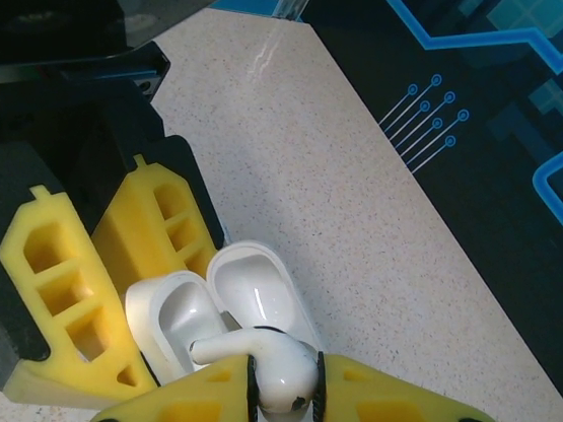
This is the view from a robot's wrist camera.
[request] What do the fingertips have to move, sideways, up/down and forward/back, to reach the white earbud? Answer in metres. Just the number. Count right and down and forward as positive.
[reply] (-0.002, -0.010, -0.008)
